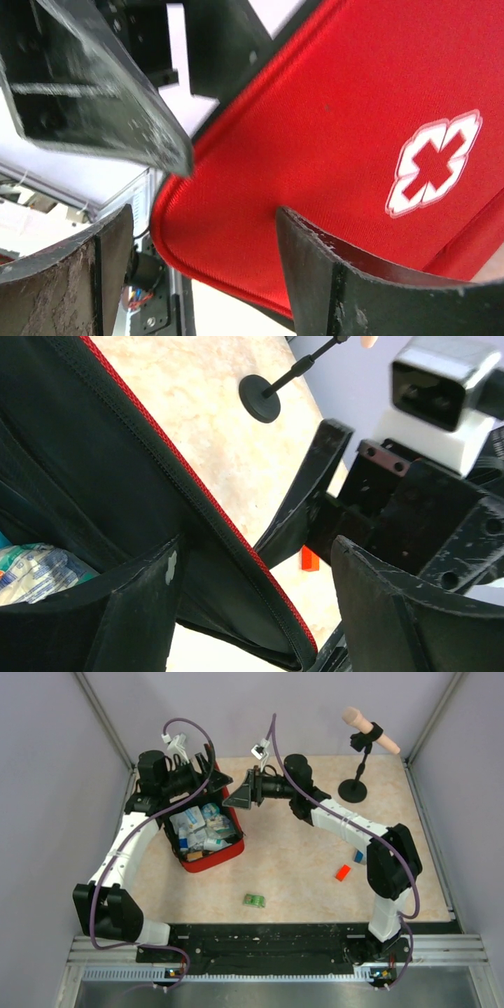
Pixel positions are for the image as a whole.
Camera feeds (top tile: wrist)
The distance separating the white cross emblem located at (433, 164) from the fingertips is 124 millimeters.
